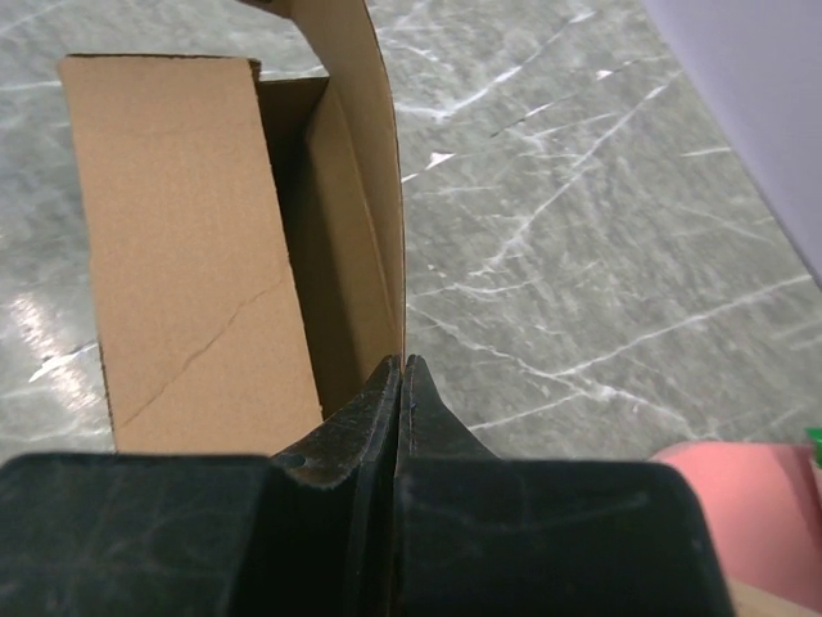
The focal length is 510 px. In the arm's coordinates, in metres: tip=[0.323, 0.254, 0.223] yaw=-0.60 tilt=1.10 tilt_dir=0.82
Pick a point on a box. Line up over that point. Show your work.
Box: at (240, 193)
Where the gripper would land: (332, 394)
Offset right in the image ≈ -0.052 m
Offset up in the image ≈ 0.062 m
Image right, in the arm's axes = (cos(yaw), sin(yaw)) = (cos(-0.60), sin(-0.60)) = (0.825, -0.565)
Image up, in the arm's axes = (-sin(yaw), cos(yaw)) = (0.565, 0.825)
Move = offset right * image right + offset up * image up = -0.052 * (0.825, -0.565) + 0.062 * (0.565, 0.825) = (-0.008, 0.081) m
Target = tip + move = (0.323, 0.254) + (-0.008, 0.081) = (0.315, 0.335) m
Distance to move = sqrt((-0.008)^2 + 0.081^2) = 0.081 m
Already lined up (within 0.02 m)? 0.081 >= 0.02, so no
